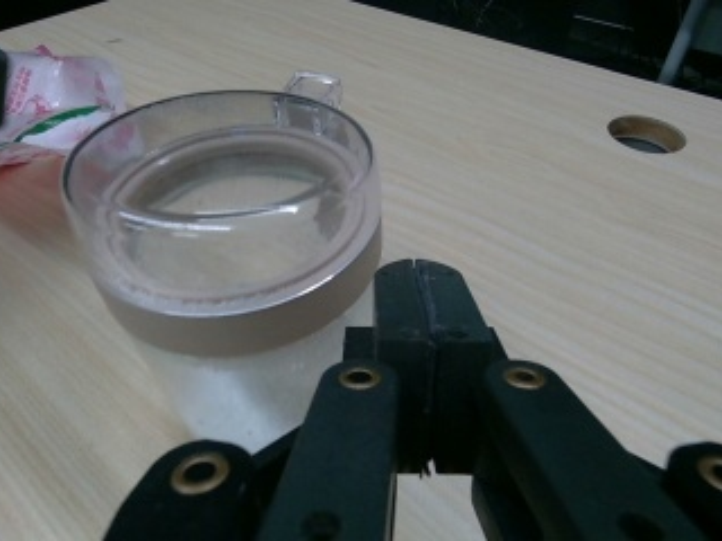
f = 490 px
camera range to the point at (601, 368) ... 20.2 cm.
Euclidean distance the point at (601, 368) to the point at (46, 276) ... 26.4 cm.
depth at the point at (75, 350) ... 21.4 cm.
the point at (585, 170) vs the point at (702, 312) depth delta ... 7.9 cm.
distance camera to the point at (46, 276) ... 24.7 cm.
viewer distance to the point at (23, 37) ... 46.9 cm.
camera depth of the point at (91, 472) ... 17.7 cm.
